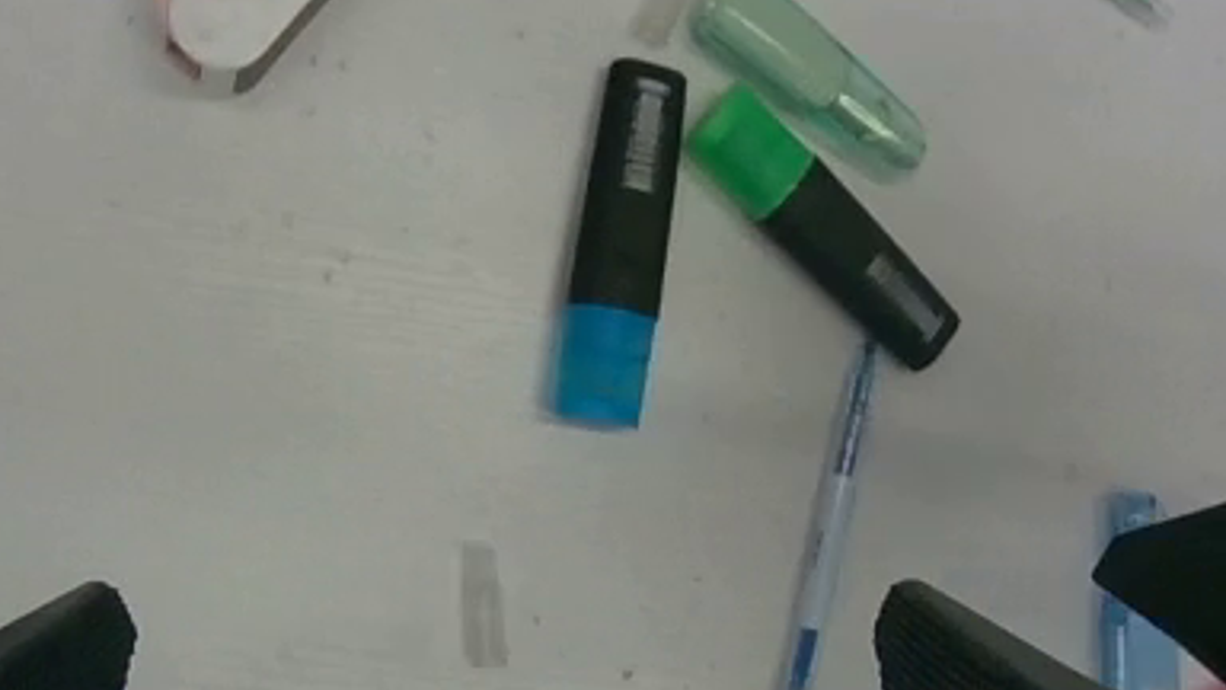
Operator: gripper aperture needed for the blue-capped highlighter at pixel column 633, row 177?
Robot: Approx. 25 millimeters
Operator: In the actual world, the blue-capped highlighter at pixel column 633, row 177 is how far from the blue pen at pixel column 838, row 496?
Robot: Approx. 118 millimeters
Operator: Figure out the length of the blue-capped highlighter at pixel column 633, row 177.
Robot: Approx. 105 millimeters
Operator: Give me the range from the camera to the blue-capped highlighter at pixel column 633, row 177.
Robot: Approx. 355 millimeters
